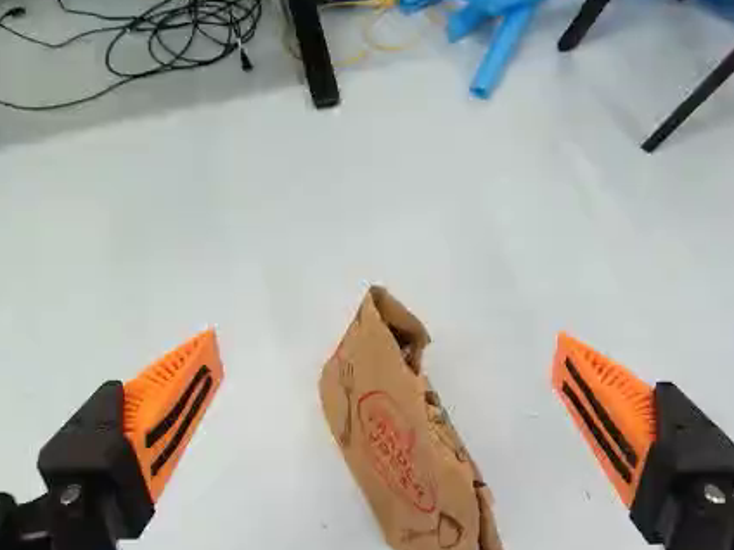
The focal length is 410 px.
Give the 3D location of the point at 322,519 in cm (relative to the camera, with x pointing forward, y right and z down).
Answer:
(74.7, -7.6, 43.1)

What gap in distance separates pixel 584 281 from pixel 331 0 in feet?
3.13

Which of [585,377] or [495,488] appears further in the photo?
[495,488]

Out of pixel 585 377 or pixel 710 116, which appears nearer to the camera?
pixel 585 377

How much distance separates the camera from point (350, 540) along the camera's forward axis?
2.414 ft

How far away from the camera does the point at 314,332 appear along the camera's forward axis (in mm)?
843

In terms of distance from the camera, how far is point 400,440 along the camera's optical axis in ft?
1.89

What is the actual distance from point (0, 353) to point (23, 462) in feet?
0.71

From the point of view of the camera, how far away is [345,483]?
2.503ft

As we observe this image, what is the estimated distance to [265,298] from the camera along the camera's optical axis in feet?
2.85

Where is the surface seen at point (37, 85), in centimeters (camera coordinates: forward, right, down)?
(104.6, -82.8, -47.8)

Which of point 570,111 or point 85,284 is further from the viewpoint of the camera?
point 570,111

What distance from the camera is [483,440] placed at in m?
0.78

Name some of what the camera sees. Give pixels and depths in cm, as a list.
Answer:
- bag [416, 459]: 55.0 cm

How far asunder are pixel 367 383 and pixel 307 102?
73.3 cm

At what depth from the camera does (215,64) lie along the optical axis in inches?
41.55

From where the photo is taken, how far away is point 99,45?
108.2 cm

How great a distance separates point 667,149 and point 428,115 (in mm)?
597
